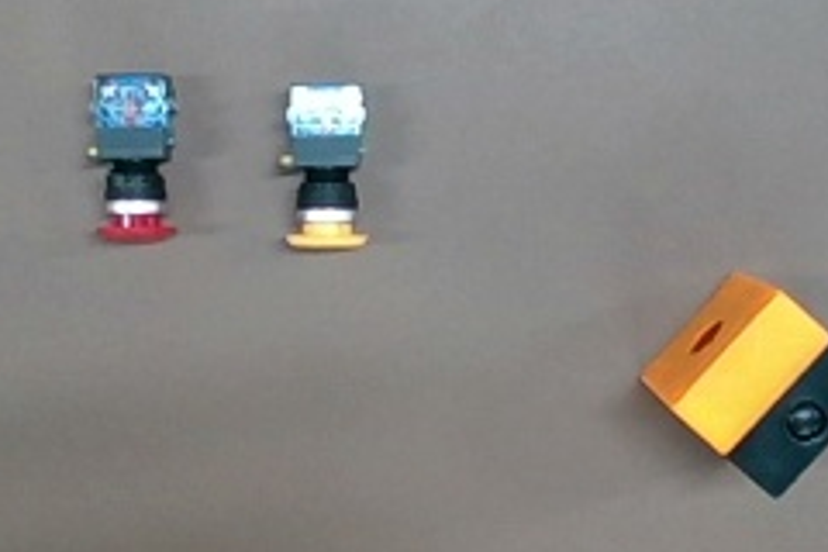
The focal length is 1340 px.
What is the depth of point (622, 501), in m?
0.675
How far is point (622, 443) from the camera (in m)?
0.671
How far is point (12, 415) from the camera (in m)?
0.670
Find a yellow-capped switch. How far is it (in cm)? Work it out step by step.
Location: (757, 381)
Edge pixels: (704, 440), (814, 322)
Size in pixels = √((814 - 704)² + (440 - 322)²) = 161 px
Physical size ≈ 7.1 cm
Depth = focal length × physical size / size in pixels = 1340 × 7.1 / 161 = 59.1 cm
